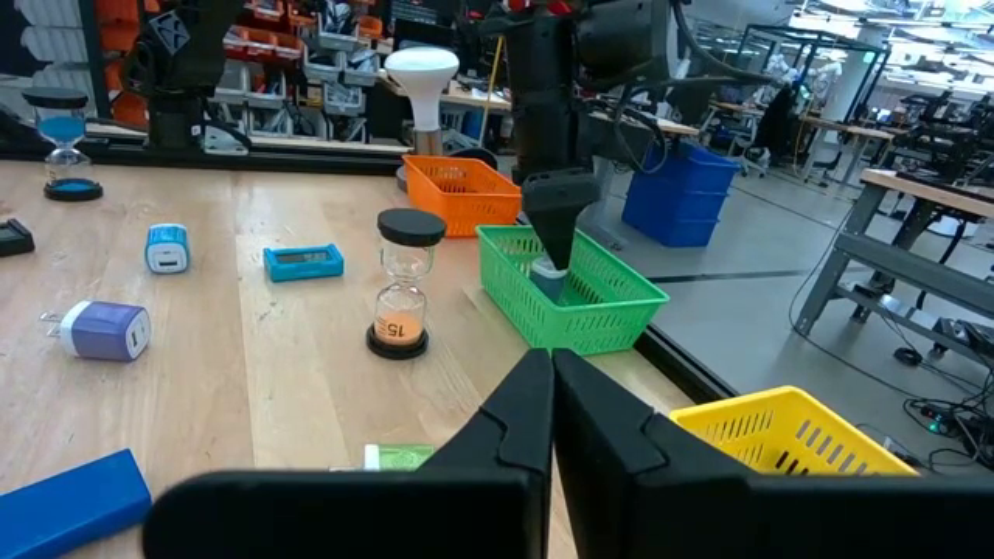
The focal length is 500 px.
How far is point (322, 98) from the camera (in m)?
2.326
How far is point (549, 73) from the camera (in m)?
0.384
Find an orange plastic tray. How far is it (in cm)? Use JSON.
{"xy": [468, 204], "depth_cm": 58.2}
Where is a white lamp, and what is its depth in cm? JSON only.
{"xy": [423, 67], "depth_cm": 64.4}
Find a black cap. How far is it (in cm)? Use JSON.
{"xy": [412, 227], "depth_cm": 33.7}
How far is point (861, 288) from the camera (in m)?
2.826
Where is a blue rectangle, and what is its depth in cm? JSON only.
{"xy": [87, 503], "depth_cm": 21.5}
